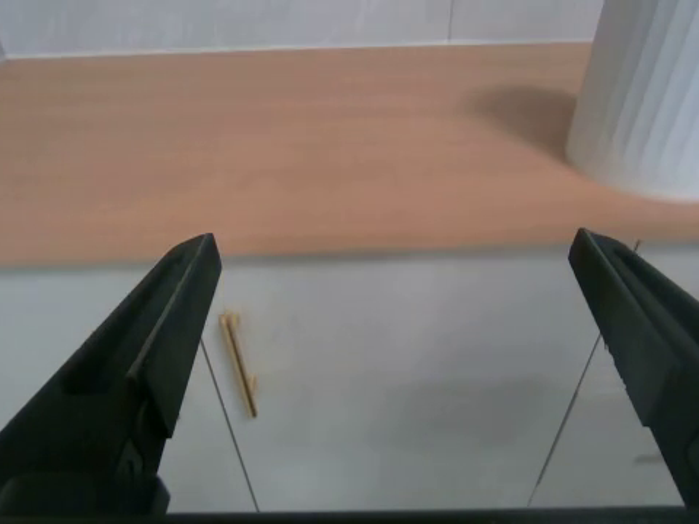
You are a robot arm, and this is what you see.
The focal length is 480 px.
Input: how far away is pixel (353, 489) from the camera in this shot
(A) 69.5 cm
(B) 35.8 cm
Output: A
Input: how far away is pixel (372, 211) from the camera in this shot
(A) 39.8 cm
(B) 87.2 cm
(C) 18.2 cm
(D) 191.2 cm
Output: A
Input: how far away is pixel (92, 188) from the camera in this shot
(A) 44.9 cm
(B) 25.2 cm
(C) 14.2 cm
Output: A
